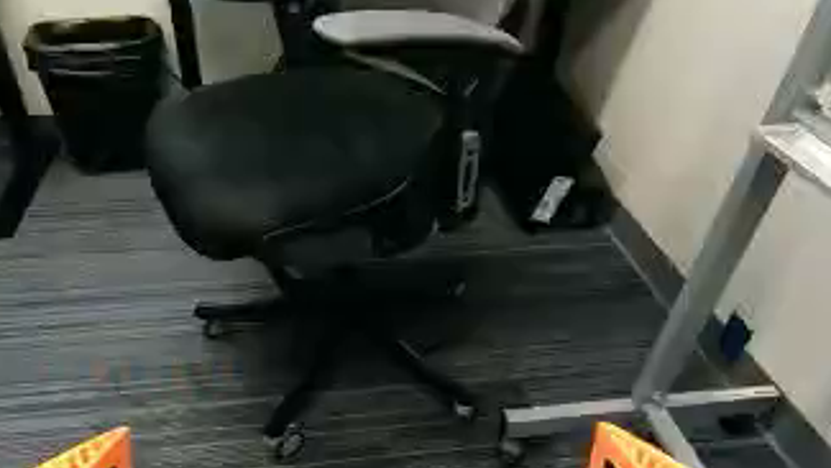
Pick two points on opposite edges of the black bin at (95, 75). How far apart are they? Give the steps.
True size ≈ 44.7 cm
Edge pixels: (92, 18), (102, 169)
Apparent size = √((102 − 92)² + (169 − 18)²) = 151 px
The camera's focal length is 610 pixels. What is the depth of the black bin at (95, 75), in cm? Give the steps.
Depth = focal length × true size ÷ apparent size = 610 × 44.7 ÷ 151 = 180.6 cm
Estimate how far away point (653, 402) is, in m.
1.096
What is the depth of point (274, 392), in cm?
126.7
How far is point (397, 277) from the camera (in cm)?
148.4
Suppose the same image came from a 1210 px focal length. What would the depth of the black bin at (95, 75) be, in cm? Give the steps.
Depth = focal length × true size ÷ apparent size = 1210 × 44.7 ÷ 151 = 358.2 cm
